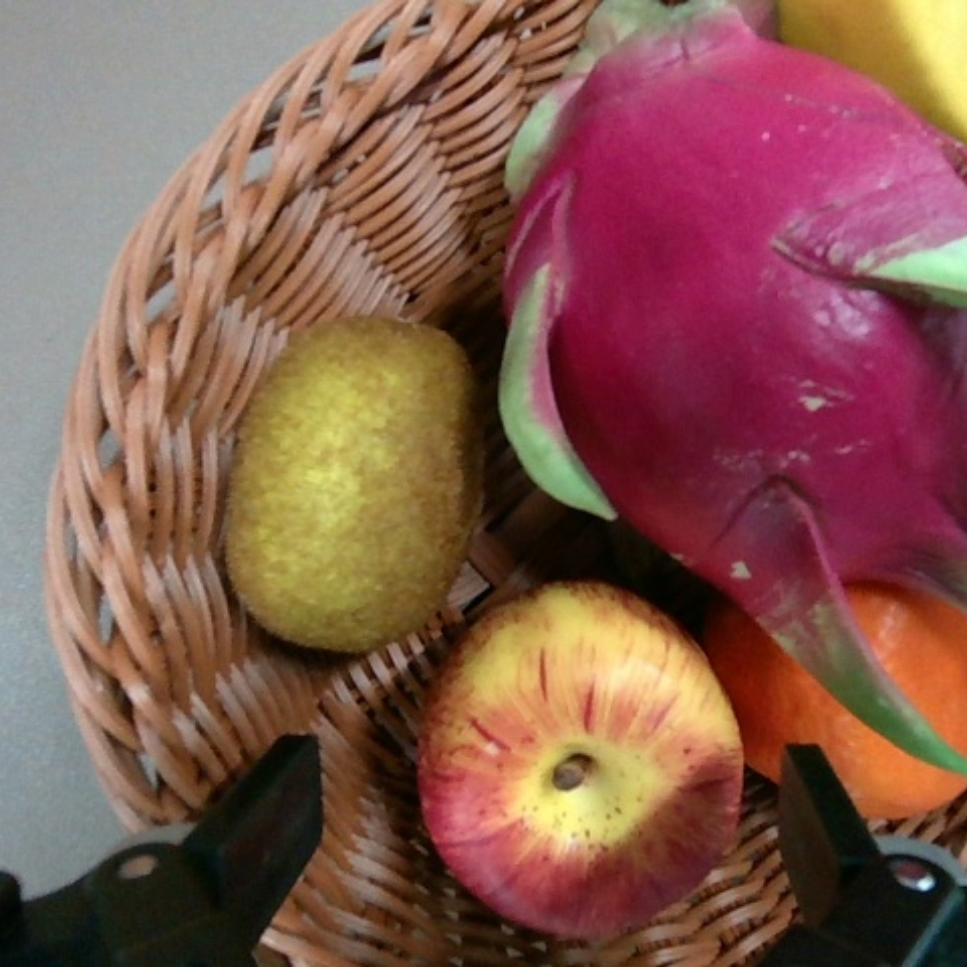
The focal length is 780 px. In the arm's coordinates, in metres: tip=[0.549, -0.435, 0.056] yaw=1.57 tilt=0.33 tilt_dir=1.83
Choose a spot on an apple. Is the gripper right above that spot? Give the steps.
Apple: pixel (579, 758)
Spot straight below the gripper: (551, 787)
Offset right in the picture ≈ 0.005 m
Offset up in the picture ≈ 0.007 m
Picture right, in the arm's axes = (cos(yaw), sin(yaw)) = (cos(1.57), sin(1.57)) = (0.001, 1.000)
Picture up, in the arm's axes = (-sin(yaw), cos(yaw)) = (-1.000, 0.001)
Move = offset right × picture right + offset up × picture up = 0.005 × (0.001, 1.000) + 0.007 × (-1.000, 0.001) = (-0.007, 0.005) m
New position = tip + move = (0.549, -0.435) + (-0.007, 0.005) = (0.542, -0.430) m
Distance to move = √((-0.007)² + 0.005²) = 0.009 m
Lined up (within 0.02 m)? 0.009 < 0.02, so yes
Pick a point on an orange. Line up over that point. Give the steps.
Orange: pixel (931, 669)
Spot straight below the gripper: (551, 787)
Offset right in the picture ≈ 0.081 m
Offset up in the picture ≈ 0.022 m
Picture right, in the arm's axes = (cos(yaw), sin(yaw)) = (cos(1.57), sin(1.57)) = (0.001, 1.000)
Picture up, in the arm's axes = (-sin(yaw), cos(yaw)) = (-1.000, 0.001)
Move = offset right × picture right + offset up × picture up = 0.081 × (0.001, 1.000) + 0.022 × (-1.000, 0.001) = (-0.022, 0.081) m
New position = tip + move = (0.549, -0.435) + (-0.022, 0.081) = (0.527, -0.354) m
Distance to move = √((-0.022)² + 0.081²) = 0.084 m
Already lined up (within 0.02 m)? 0.084 ≥ 0.02, so no
